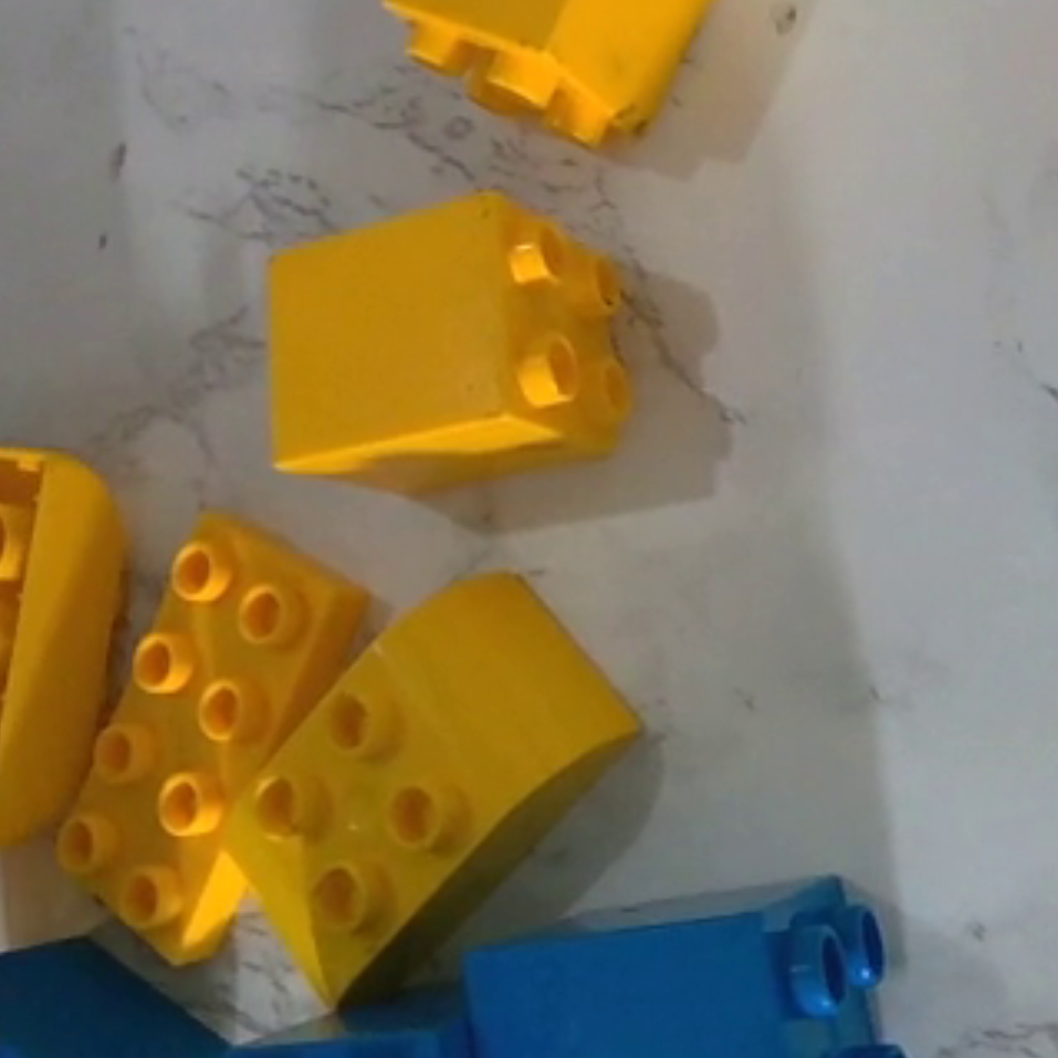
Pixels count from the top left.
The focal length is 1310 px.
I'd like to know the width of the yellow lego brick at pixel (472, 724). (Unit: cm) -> ~3.5 cm.
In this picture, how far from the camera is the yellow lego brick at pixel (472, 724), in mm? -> ~174 mm.
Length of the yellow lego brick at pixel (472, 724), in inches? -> ~2.3 in.
